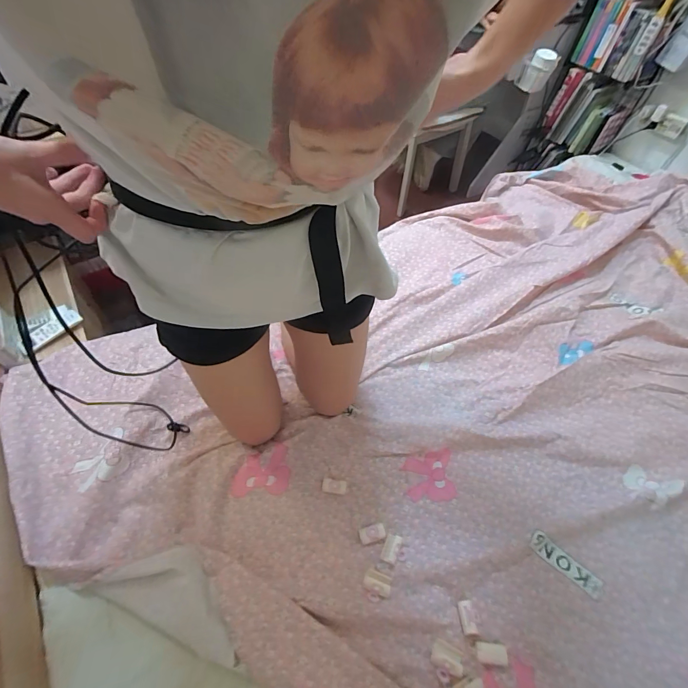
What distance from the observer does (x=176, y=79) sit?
0.581ft

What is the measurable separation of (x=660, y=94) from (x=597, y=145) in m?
0.257

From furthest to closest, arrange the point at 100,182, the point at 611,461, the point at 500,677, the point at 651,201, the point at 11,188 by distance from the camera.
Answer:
the point at 651,201 > the point at 611,461 > the point at 500,677 > the point at 100,182 > the point at 11,188

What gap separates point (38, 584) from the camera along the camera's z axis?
56.1cm

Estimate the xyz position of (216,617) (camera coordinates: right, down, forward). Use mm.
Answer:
(-186, 400, 522)

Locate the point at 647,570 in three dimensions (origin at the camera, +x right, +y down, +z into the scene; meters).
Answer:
(0.537, 0.401, 0.633)

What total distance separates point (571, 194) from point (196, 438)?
141.0 centimetres

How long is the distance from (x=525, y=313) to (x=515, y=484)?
42.9cm

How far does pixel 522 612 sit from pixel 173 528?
605 millimetres

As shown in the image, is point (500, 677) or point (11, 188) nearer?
point (11, 188)

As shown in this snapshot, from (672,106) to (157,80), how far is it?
2177mm

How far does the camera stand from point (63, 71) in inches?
6.16

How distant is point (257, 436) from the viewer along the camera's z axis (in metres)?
0.695

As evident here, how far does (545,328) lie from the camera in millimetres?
926

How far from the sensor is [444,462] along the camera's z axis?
73.2 centimetres

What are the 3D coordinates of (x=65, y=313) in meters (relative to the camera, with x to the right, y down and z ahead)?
(-0.688, -0.076, 0.885)

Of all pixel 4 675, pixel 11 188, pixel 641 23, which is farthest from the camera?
pixel 641 23

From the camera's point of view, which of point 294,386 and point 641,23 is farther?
point 641,23

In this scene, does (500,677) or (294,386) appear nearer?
(500,677)

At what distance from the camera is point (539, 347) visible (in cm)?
90.7

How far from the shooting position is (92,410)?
28.79 inches

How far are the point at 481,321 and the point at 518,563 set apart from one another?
21.05 inches

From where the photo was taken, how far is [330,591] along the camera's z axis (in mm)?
580
